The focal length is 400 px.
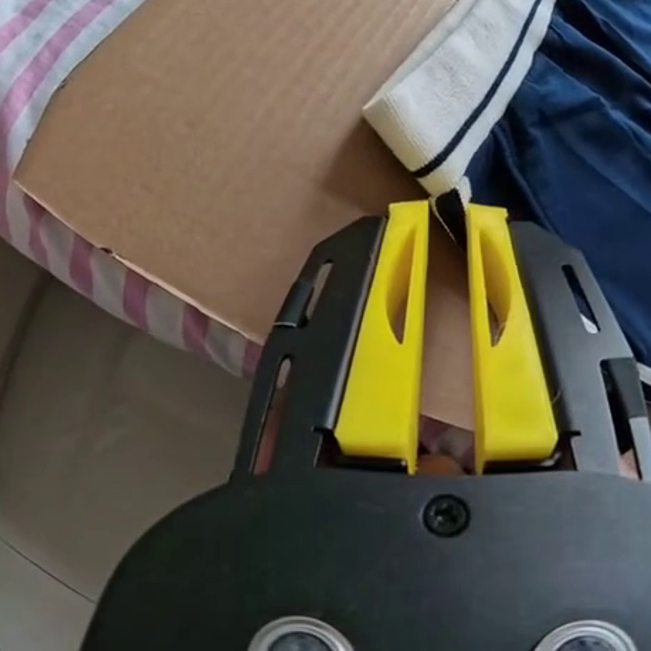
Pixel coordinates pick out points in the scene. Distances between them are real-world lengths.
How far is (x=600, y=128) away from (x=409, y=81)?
9.49 inches

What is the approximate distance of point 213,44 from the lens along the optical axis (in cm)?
28.7

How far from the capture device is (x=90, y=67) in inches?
10.82

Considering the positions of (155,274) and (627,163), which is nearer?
(155,274)

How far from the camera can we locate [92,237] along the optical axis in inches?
10.93

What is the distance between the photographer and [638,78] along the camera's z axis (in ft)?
1.103

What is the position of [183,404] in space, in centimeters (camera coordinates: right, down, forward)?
(-43.4, 25.3, 122.9)

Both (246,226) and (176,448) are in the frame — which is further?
(176,448)

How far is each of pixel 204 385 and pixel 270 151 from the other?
3.417ft

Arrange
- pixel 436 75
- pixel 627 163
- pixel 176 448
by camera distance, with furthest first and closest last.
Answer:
pixel 176 448, pixel 627 163, pixel 436 75

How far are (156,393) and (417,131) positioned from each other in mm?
1172

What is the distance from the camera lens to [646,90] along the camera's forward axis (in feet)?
1.123

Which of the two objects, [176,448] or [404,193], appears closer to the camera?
[404,193]

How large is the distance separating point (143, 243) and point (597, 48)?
1.747 ft

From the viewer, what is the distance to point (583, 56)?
31.9 cm

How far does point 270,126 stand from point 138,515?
1309mm

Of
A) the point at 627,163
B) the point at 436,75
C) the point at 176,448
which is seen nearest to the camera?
the point at 436,75

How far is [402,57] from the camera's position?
31.0 cm

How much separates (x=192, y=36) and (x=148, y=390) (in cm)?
111.5

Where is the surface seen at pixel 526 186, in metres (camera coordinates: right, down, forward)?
(0.178, -0.119, 0.308)

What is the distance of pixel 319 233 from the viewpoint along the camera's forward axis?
298mm

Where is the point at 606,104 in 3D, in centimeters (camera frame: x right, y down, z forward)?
(31.5, -24.0, 32.5)

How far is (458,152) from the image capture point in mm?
282
